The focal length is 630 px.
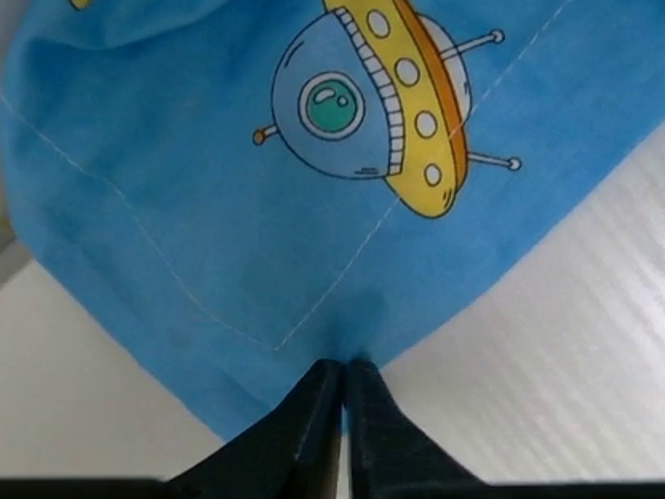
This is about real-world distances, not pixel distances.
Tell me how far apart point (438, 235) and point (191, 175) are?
0.057 meters

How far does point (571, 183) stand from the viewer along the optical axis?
12.9 centimetres

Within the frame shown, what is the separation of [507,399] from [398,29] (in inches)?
3.26

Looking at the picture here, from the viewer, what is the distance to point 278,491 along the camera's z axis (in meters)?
0.071

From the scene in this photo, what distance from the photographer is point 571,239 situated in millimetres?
131

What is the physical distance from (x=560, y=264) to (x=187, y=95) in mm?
89

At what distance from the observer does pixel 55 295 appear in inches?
6.22

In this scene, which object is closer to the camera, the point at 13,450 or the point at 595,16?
the point at 595,16

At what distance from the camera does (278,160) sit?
0.140 m

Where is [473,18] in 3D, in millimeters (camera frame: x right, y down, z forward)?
(29, -46, 129)

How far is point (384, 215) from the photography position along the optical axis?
5.36 inches

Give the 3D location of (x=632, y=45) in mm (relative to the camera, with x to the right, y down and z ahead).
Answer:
(59, -40, 124)

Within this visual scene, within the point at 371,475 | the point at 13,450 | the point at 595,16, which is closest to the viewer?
the point at 371,475

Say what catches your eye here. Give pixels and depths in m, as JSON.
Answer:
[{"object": "blue cloth", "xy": [378, 154], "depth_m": 0.135}]

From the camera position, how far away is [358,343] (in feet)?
0.460

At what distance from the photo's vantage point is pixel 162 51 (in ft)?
0.462

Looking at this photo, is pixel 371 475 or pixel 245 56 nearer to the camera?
pixel 371 475

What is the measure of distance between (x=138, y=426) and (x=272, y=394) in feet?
0.129
